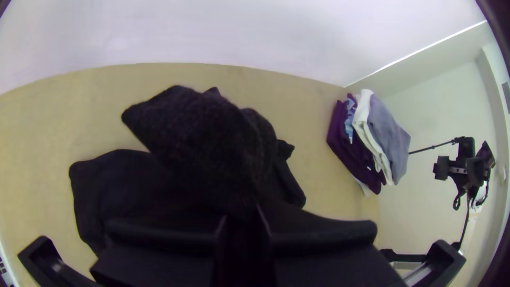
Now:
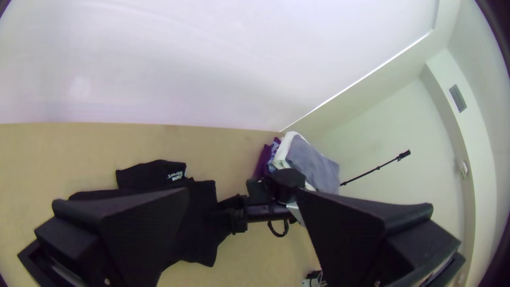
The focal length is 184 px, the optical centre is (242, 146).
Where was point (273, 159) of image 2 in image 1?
[353, 119]
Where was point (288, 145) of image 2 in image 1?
[368, 105]
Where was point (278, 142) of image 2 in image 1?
[353, 99]
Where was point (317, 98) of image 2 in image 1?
[385, 58]
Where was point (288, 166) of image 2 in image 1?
[368, 129]
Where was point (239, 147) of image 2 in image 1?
[312, 100]
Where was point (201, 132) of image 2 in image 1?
[270, 77]
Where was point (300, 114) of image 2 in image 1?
[365, 73]
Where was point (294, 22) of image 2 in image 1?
out of view
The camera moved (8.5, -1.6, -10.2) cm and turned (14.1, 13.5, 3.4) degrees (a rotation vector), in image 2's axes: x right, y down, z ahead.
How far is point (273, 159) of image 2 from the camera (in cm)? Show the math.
In image 1: (353, 119)
Lens distortion: too large to triangulate
Estimated depth ≈ 58.9 cm
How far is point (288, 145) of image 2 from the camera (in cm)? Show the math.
In image 1: (368, 105)
Lens distortion: too large to triangulate
Estimated depth ≈ 61.3 cm
